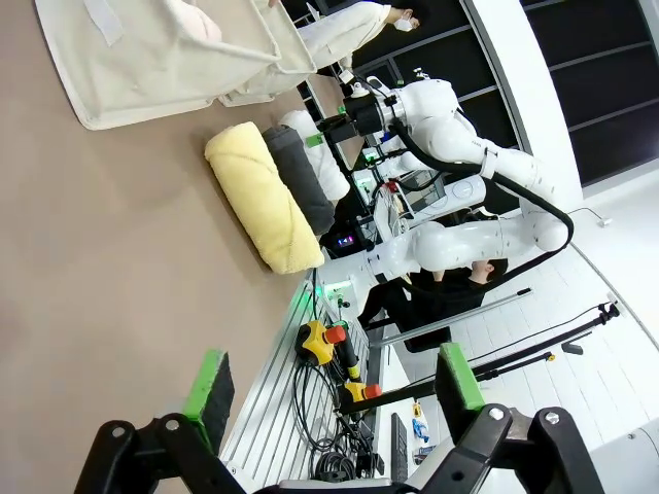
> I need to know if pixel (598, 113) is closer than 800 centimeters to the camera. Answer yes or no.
yes
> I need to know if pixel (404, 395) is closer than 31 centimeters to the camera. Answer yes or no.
no
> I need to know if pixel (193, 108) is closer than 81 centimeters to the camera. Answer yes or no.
yes
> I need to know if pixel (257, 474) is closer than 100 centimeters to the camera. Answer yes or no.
yes
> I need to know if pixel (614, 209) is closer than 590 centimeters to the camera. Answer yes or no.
yes
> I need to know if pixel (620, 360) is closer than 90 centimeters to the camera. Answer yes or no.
no
